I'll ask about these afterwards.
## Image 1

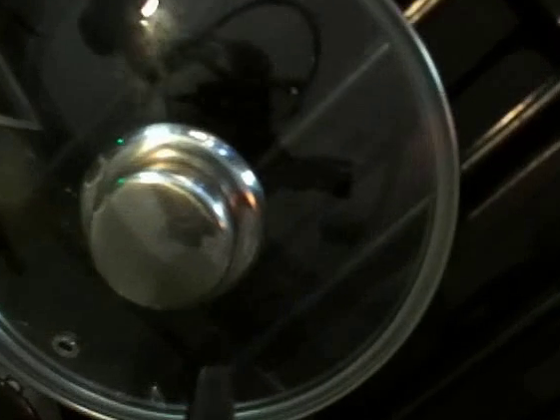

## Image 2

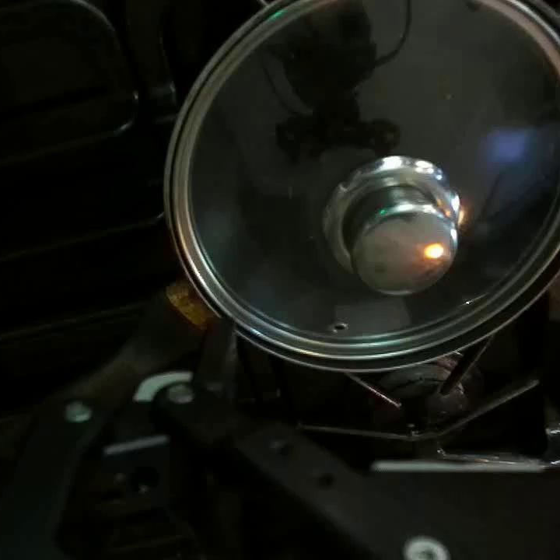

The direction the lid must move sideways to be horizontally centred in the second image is left.
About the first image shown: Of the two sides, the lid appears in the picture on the left.
